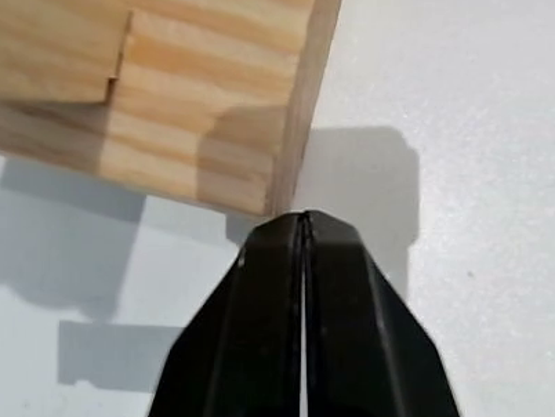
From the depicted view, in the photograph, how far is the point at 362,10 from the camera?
0.324 feet

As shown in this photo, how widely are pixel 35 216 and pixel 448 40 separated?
0.381 feet

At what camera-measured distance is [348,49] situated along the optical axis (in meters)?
0.099

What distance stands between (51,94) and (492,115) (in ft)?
0.296

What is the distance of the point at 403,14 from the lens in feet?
0.315

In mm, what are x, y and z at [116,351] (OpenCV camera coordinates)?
(-42, 37, 113)

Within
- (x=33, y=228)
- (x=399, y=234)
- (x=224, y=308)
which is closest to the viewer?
(x=224, y=308)

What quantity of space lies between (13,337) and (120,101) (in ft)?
0.250

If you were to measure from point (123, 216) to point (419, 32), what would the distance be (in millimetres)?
87

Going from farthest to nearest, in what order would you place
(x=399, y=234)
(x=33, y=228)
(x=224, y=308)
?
1. (x=33, y=228)
2. (x=399, y=234)
3. (x=224, y=308)

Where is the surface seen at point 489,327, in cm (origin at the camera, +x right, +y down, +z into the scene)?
(4.8, 2.7, 9.2)

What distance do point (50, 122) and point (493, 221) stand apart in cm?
9.8

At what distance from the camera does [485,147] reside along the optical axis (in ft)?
0.302

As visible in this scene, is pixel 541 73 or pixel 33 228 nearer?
pixel 541 73

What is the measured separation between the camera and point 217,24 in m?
0.088

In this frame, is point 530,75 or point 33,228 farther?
point 33,228

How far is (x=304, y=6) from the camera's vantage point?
0.085m

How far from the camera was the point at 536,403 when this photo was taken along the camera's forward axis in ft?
0.296

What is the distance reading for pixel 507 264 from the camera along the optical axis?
9.1cm

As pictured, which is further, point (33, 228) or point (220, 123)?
point (33, 228)

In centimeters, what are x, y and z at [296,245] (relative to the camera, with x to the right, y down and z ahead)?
(0.4, 0.8, 8.6)

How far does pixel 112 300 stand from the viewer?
4.48 inches

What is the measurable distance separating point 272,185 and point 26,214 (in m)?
0.076
